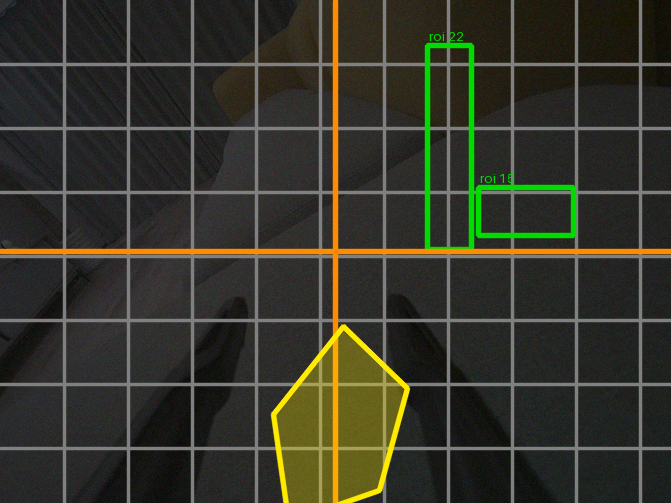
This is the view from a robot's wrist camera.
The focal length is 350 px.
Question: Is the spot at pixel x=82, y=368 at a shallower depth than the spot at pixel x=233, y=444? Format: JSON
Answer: {"estimate": false}

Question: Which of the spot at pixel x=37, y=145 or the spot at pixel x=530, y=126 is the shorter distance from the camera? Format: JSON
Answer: {"estimate": "spot at pixel x=530, y=126"}

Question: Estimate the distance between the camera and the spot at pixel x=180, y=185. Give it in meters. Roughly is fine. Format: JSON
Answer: {"estimate_m": 3.6}

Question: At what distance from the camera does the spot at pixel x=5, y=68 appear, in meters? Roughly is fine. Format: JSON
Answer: {"estimate_m": 2.9}

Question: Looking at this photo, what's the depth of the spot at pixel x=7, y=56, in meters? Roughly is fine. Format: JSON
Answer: {"estimate_m": 2.8}

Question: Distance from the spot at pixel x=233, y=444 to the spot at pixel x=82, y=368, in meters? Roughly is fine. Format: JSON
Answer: {"estimate_m": 0.3}

